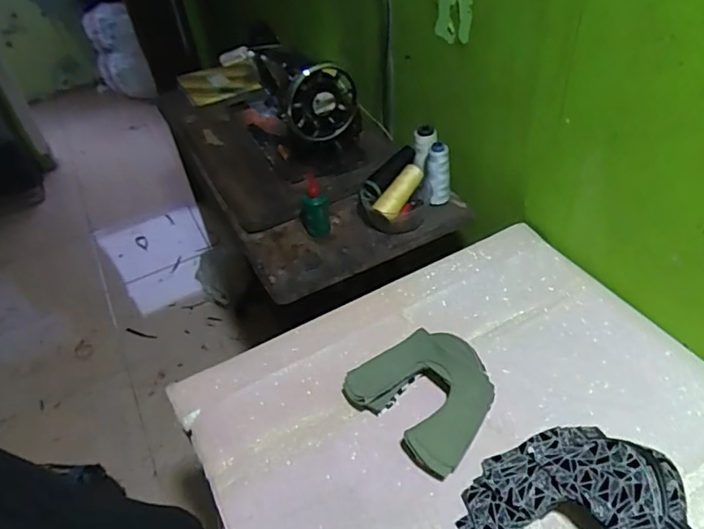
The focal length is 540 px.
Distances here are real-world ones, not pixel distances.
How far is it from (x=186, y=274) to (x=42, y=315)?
1.570ft

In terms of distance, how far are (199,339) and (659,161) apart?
1.441 meters

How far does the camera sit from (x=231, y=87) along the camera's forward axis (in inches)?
50.48

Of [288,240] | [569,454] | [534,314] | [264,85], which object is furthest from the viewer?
[264,85]

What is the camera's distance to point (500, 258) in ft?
2.756

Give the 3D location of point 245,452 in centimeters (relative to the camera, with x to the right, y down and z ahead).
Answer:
(-12.9, 22.7, 64.6)

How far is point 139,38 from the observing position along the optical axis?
86.14 inches

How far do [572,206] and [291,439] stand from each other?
20.29 inches

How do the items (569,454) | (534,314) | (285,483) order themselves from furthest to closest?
(534,314) → (285,483) → (569,454)

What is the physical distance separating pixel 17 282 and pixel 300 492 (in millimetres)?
1747

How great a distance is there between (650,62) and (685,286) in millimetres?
277

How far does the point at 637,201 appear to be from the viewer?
2.244 feet

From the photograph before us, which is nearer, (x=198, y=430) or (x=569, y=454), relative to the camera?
(x=569, y=454)

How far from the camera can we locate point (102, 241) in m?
2.189

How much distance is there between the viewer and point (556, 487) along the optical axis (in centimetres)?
52.9

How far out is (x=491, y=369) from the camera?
711 mm

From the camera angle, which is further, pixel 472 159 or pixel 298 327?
pixel 472 159

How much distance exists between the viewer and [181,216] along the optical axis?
2.217 meters

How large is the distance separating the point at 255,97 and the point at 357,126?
320 mm

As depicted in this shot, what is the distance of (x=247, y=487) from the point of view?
2.017ft

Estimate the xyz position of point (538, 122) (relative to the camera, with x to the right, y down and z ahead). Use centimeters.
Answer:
(28.1, -21.5, 80.7)

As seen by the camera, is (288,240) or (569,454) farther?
(288,240)

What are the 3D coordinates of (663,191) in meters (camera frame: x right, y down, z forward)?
(0.376, -0.087, 0.645)
